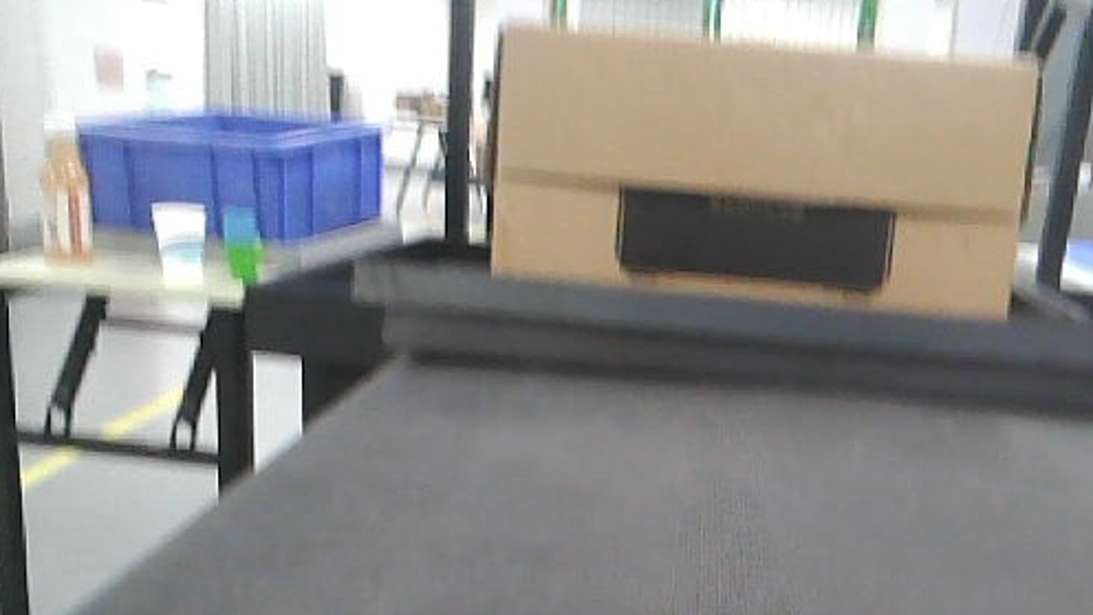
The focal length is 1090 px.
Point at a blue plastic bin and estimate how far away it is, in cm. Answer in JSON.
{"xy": [232, 173], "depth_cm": 146.6}
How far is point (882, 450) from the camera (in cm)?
81.6
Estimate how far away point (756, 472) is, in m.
0.745
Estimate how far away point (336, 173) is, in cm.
165.5
